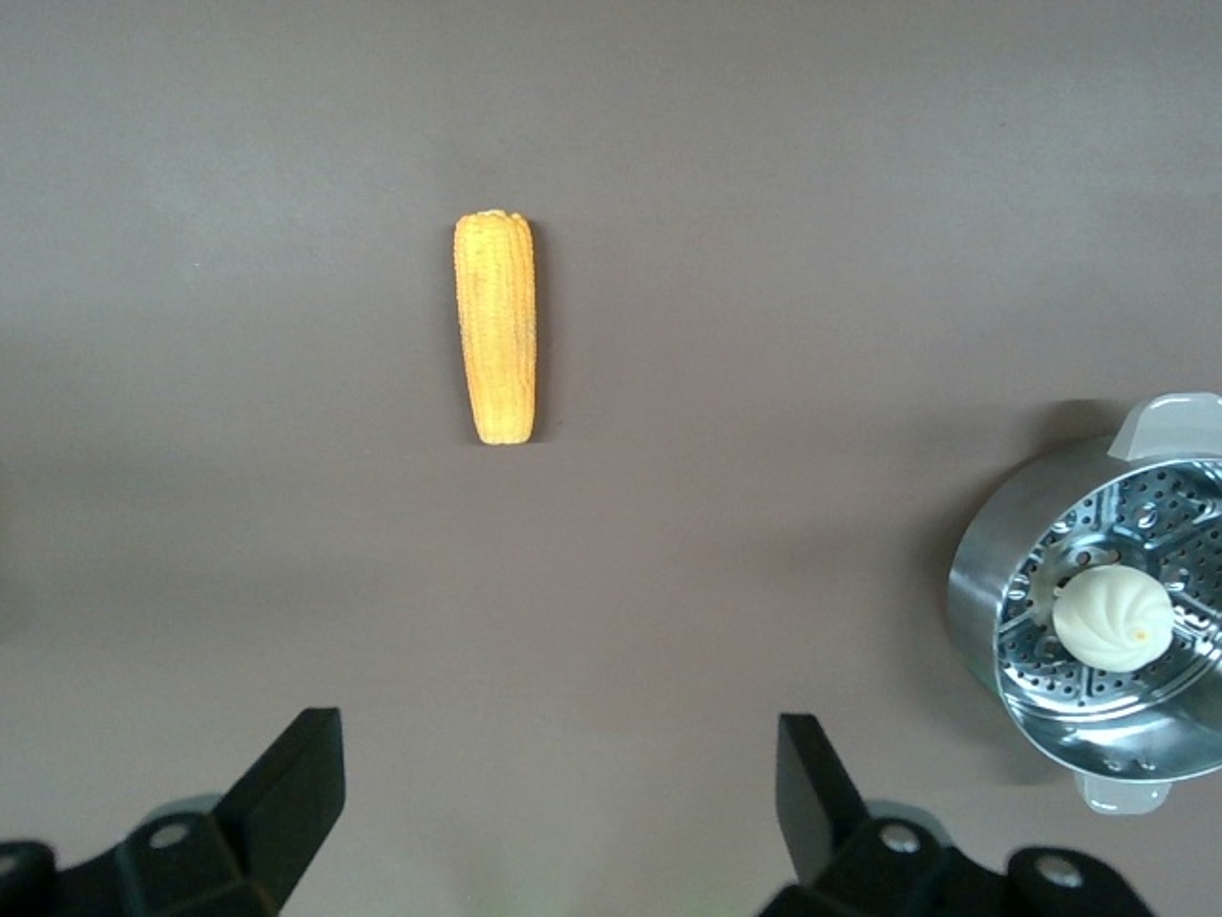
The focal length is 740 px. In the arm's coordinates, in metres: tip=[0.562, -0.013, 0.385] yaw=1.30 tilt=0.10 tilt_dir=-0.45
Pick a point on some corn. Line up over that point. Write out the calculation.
Corn: pixel (493, 249)
Spot straight below the gripper: (604, 433)
Gap right in the image ≈ -0.068 m
Gap up in the image ≈ 0.129 m
Image right, in the arm's axes = (cos(yaw), sin(yaw)) = (cos(1.30), sin(1.30)) = (0.267, 0.964)
Image up, in the arm's axes = (-sin(yaw), cos(yaw)) = (-0.964, 0.267)
Move = gap right · image right + gap up · image up = -0.068 · (0.267, 0.964) + 0.129 · (-0.964, 0.267) = (-0.143, -0.031) m
Goal = tip + move = (0.562, -0.013) + (-0.143, -0.031) = (0.419, -0.044) m
Length of the move = √((-0.143)² + (-0.031)²) = 0.146 m
Already lined up (within 0.02 m)? 0.146 ≥ 0.02, so no
